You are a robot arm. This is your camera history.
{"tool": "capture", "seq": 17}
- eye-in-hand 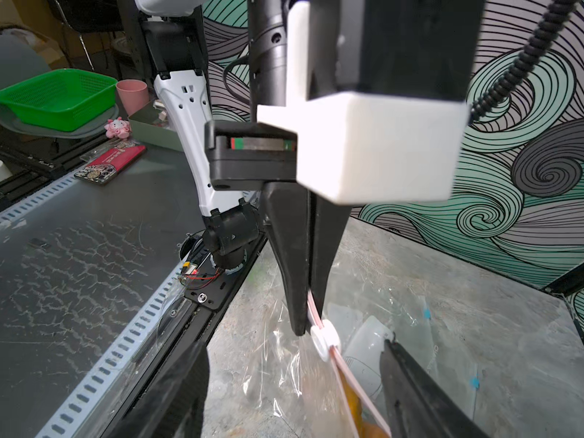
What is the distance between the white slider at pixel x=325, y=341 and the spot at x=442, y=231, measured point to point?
~678 millimeters.
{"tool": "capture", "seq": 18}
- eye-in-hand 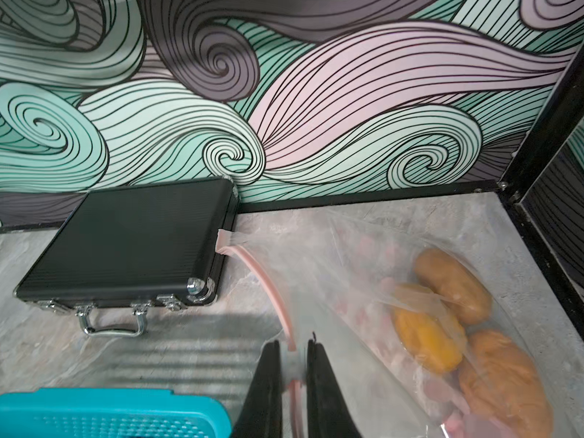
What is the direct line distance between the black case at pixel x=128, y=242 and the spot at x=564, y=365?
~582 millimeters.
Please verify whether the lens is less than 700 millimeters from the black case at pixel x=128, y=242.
Yes.
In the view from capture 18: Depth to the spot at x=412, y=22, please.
~282 millimeters.
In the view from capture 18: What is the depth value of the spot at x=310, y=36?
~300 millimeters.
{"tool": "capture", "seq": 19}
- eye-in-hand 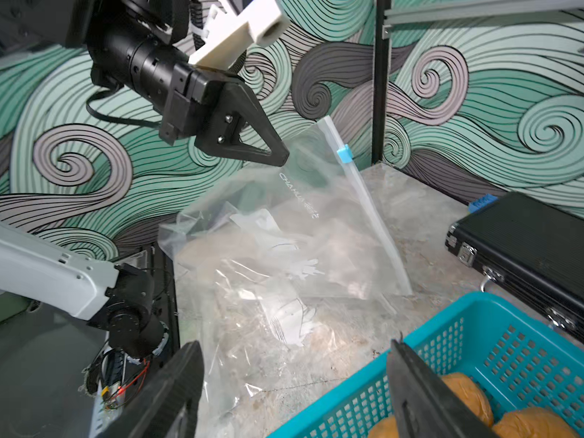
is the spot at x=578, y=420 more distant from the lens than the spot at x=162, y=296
No.
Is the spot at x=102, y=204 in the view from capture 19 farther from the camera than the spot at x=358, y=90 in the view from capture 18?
Yes.
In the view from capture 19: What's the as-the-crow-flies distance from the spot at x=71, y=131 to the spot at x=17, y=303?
~378 millimeters.
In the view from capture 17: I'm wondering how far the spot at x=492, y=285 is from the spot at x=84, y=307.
~858 millimeters.
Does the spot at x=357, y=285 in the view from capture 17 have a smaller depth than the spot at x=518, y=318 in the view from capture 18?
No.
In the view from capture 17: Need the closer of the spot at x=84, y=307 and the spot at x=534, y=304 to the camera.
The spot at x=84, y=307.
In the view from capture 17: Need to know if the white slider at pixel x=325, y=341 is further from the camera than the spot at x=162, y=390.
Yes.
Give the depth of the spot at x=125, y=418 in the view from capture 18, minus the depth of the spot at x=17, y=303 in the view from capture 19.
-339 millimeters.
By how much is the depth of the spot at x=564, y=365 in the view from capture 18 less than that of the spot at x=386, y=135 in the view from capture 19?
557 millimeters.
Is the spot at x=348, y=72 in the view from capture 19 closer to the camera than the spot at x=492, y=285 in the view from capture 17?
No.
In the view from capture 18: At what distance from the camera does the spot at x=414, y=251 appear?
~377 millimeters.
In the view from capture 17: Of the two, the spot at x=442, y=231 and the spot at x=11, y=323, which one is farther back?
The spot at x=442, y=231.
